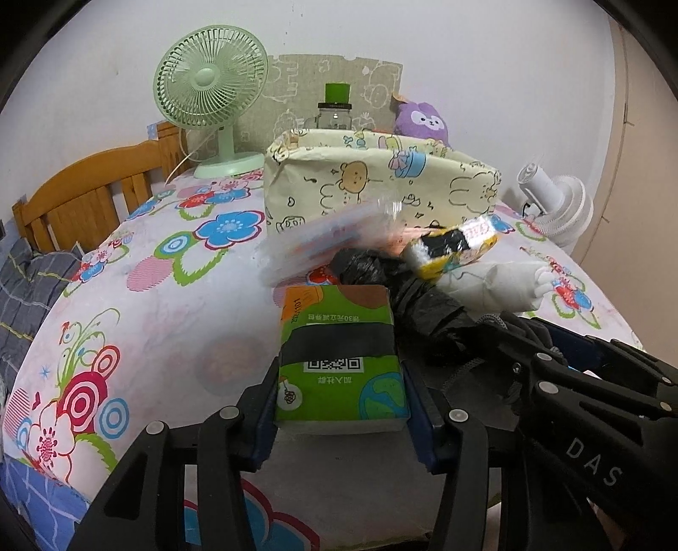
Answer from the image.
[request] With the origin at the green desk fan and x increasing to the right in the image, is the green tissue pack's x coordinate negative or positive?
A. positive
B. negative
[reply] A
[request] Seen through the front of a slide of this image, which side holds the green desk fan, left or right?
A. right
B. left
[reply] B
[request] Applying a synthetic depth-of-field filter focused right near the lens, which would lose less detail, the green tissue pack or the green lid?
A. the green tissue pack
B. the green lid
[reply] A
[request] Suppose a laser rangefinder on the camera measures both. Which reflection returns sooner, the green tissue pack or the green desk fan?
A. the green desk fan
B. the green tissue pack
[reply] B
